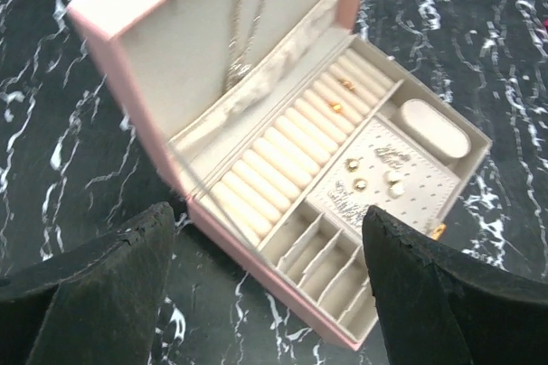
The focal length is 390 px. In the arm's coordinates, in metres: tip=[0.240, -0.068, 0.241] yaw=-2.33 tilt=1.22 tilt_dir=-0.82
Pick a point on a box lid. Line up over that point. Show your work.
Box lid: at (172, 90)
Where the gripper would land: (228, 266)
Error right in the picture ~ -0.047 m
Error up in the picture ~ 0.088 m
Picture right, in the arm's axes = (cos(yaw), sin(yaw)) = (cos(-2.33), sin(-2.33)) = (-0.688, -0.725)
Picture up, in the arm's axes = (-sin(yaw), cos(yaw)) = (0.725, -0.688)
Move = error right * picture right + error up * picture up = -0.047 * (-0.688, -0.725) + 0.088 * (0.725, -0.688) = (0.096, -0.026) m
Goal = tip + move = (0.240, -0.068) + (0.096, -0.026) = (0.336, -0.094) m
Length of the move = sqrt(0.096**2 + (-0.026)**2) = 0.099 m
Already lined up (within 0.02 m)? 0.099 >= 0.02, so no
